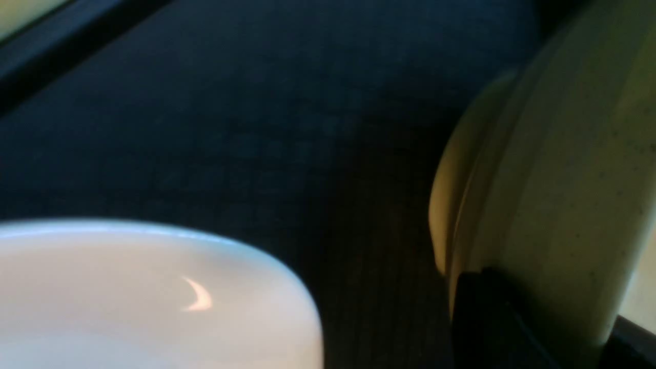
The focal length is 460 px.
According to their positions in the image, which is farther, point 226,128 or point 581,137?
point 226,128

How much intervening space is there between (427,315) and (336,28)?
119mm

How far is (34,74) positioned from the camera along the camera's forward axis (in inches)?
3.71

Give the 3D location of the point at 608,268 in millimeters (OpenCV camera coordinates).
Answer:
(46, 13, 76)

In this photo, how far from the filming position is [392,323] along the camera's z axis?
0.179 meters

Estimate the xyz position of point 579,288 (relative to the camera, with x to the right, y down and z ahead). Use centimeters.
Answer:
(4.3, 1.7, 8.1)

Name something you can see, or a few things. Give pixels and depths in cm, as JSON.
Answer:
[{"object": "bowl wall", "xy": [564, 153], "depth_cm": 8.6}]

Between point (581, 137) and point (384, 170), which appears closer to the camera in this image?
point (581, 137)

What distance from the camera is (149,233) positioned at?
94 millimetres

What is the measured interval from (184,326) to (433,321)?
118mm

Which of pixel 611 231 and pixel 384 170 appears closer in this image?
pixel 611 231

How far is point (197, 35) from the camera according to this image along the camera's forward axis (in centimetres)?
11.4

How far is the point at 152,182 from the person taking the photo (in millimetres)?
113

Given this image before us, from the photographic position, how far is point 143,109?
110 millimetres

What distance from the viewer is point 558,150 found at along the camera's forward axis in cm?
8.7

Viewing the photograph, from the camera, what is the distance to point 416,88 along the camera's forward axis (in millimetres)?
170

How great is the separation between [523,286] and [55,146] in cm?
10.1

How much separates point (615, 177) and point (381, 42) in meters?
0.098
